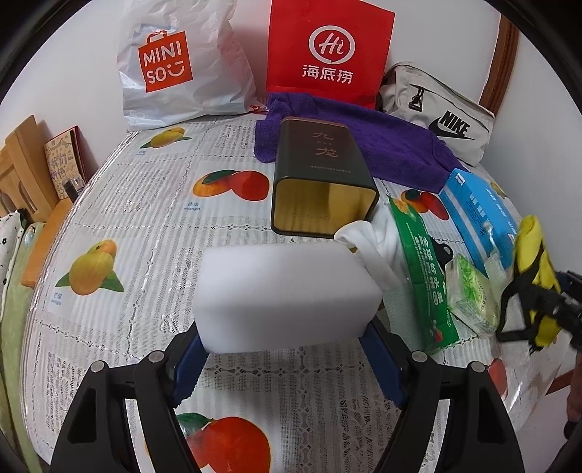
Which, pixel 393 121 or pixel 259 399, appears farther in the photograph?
pixel 393 121

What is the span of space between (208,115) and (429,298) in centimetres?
43.0

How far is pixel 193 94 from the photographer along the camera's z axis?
26.4 centimetres

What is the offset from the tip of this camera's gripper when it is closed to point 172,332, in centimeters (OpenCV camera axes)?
(-7.9, 2.0, 0.3)

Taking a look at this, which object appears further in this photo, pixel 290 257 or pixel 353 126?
pixel 353 126

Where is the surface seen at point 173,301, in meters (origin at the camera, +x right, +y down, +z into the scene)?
(-0.085, 0.036, 0.148)

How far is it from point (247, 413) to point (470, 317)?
0.633 feet

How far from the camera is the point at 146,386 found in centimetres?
5.2

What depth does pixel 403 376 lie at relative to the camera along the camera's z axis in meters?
0.06

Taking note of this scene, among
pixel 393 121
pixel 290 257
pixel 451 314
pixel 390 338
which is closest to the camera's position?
pixel 390 338

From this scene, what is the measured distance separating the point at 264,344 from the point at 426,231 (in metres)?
0.16

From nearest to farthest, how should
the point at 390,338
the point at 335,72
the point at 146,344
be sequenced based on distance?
the point at 390,338, the point at 146,344, the point at 335,72

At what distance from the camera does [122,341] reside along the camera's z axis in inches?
4.76

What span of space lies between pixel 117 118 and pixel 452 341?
759 mm

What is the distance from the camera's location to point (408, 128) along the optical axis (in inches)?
14.50

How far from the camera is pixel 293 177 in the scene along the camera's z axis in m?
0.15

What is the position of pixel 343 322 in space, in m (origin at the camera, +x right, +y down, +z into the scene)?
(0.025, 0.030, 0.092)

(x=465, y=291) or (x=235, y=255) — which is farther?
(x=465, y=291)

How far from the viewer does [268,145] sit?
24.0cm

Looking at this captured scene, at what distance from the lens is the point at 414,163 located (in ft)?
0.80

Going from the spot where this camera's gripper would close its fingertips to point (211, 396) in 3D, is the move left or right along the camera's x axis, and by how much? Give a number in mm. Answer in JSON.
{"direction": "left", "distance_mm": 47}

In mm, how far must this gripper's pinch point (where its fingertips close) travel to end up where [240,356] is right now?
44

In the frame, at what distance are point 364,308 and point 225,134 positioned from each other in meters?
0.31

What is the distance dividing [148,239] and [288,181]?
0.448ft

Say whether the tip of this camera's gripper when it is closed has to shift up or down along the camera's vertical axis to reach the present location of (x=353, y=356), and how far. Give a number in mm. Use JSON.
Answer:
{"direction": "down", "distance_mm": 37}

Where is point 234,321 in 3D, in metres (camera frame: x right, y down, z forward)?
(-0.020, 0.026, 0.081)

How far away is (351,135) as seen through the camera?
0.20 m
